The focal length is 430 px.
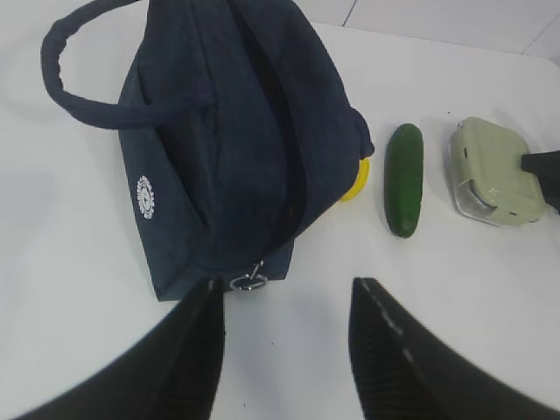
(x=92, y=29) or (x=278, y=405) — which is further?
(x=92, y=29)

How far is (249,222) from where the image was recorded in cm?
25.3

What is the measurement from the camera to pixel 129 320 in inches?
11.95

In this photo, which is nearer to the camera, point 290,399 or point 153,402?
point 153,402

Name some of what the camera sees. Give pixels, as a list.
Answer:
- cucumber (404, 178)
- bag (236, 131)

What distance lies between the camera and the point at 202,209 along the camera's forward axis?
25.4 cm

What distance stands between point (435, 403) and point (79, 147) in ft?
1.182

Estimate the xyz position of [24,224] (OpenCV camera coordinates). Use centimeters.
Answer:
(-18.5, 2.1, 31.5)

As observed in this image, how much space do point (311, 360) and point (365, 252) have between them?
12.0cm

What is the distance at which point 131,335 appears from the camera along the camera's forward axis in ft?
0.981

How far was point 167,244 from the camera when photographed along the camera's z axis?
29.3cm

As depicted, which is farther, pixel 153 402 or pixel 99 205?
pixel 99 205

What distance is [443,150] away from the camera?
0.535m

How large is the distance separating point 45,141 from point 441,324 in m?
0.379

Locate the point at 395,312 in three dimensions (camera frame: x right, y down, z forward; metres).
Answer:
(0.025, 0.026, 0.095)

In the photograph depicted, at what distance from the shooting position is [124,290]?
313mm

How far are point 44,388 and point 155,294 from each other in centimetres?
8.8

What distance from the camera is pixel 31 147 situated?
348 millimetres
